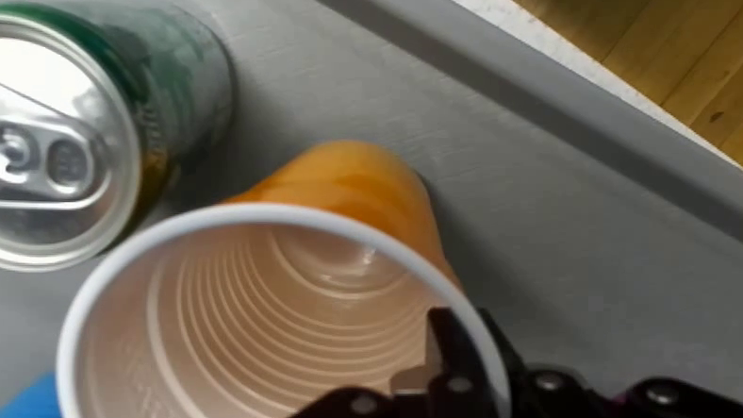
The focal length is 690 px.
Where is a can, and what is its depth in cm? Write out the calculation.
Pixel: (61, 98)
Endpoints: (59, 4), (59, 268)
Span in the image = 268 − 4 = 264 px
Real span ≈ 5.6 cm
Depth = focal length × real span ÷ span in the image = 690 × 5.6 ÷ 264 = 14.6 cm
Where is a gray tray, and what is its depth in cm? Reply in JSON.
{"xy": [644, 266], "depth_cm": 25.4}
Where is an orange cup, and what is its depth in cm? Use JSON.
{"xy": [250, 309], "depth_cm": 21.8}
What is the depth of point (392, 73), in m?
0.233
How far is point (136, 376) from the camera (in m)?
0.175
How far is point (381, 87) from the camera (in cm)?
23.5
